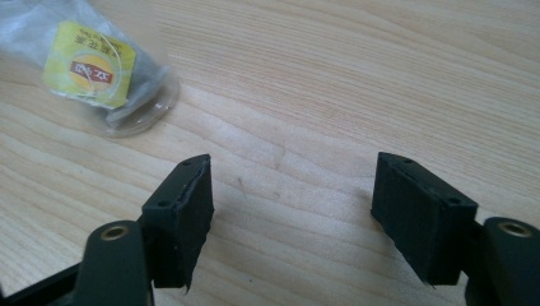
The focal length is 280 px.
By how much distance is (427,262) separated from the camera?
0.067 m

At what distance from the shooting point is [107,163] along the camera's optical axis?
0.124 m

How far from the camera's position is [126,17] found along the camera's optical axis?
7.08 inches

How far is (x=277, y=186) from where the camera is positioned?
0.375 ft

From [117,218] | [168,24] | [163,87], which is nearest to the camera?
[117,218]

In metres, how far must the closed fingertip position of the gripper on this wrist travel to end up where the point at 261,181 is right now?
0.014

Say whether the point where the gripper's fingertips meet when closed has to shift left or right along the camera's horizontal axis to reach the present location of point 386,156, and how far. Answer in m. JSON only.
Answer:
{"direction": "right", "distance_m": 0.028}

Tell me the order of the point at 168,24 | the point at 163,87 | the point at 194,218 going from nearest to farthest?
1. the point at 194,218
2. the point at 163,87
3. the point at 168,24

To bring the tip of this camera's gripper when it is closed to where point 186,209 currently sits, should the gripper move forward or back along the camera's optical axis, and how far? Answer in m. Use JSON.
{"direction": "back", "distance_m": 0.043}

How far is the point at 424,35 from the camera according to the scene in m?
0.158

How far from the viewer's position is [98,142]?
13.0 centimetres

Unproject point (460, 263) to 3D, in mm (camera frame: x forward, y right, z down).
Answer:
(66, 46, 26)

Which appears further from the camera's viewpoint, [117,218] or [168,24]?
[168,24]

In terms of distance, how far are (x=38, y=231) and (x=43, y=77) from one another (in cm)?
6.0

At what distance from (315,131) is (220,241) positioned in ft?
0.205

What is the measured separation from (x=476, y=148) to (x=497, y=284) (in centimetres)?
8.8

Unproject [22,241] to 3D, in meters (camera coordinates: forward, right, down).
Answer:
(0.107, -0.096, 0.035)

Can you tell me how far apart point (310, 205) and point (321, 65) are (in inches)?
3.12

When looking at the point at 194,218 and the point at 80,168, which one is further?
the point at 80,168

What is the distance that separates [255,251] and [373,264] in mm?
42

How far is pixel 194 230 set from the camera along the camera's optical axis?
75mm

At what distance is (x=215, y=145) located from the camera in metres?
0.126

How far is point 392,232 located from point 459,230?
24mm

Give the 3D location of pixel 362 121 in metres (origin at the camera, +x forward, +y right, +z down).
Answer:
(0.129, 0.043, -0.014)

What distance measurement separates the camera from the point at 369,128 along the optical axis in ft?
0.416

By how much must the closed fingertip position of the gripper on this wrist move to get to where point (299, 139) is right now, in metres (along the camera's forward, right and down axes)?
(0.013, 0.005, -0.013)

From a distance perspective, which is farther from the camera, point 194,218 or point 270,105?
point 270,105
